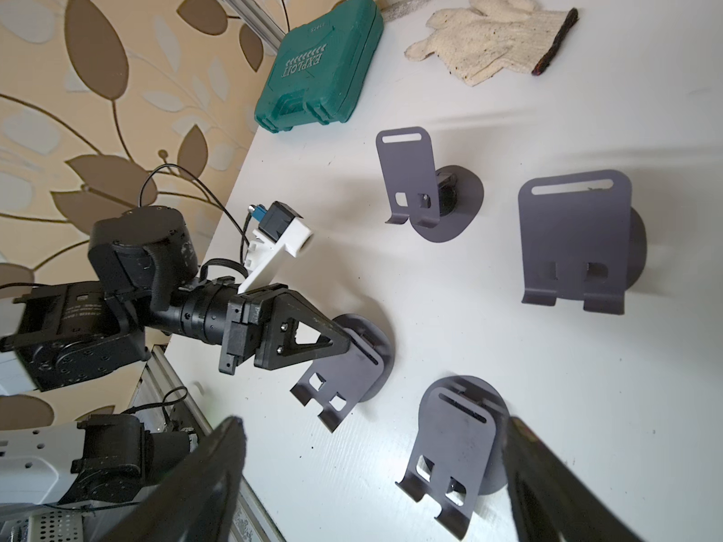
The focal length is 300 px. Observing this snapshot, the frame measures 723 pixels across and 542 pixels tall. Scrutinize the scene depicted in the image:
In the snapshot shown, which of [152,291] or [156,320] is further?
[156,320]

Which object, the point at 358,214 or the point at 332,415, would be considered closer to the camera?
the point at 332,415

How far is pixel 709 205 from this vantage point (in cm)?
19.7

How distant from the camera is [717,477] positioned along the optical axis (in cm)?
16.8

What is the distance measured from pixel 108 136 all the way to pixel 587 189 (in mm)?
755

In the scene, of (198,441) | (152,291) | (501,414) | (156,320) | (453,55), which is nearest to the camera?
(501,414)

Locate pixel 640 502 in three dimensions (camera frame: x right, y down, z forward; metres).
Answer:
(0.172, 0.134, 0.184)

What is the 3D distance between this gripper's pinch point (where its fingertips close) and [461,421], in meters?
0.180

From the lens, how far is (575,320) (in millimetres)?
228

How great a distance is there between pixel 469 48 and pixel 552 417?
1.239 feet

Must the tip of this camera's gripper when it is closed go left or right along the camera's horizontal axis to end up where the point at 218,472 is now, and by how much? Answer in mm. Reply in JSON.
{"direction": "left", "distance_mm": 42}

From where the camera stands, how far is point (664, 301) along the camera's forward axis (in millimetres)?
200

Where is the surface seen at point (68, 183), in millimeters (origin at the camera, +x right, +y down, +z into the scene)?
(-525, -146, 559)

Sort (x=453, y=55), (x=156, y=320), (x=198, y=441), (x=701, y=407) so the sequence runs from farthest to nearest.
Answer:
(x=198, y=441) → (x=453, y=55) → (x=156, y=320) → (x=701, y=407)

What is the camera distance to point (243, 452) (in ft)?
0.337

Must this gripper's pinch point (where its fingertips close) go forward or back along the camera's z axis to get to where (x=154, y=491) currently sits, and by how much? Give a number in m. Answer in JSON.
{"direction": "back", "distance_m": 0.027}

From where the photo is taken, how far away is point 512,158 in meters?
0.293

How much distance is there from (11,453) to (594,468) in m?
0.564

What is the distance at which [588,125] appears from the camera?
0.258 metres

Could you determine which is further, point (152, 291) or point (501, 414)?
point (152, 291)

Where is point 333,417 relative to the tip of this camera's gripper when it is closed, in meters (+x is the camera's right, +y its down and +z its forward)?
(-0.033, 0.096, 0.231)

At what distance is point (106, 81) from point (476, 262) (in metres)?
0.711

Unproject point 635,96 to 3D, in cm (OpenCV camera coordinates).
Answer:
(22.7, -13.5, 24.1)

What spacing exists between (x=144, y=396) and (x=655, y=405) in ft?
2.726

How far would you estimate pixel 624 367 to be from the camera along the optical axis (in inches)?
8.03

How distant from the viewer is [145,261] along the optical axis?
10.54 inches

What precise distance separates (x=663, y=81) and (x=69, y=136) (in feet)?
2.695
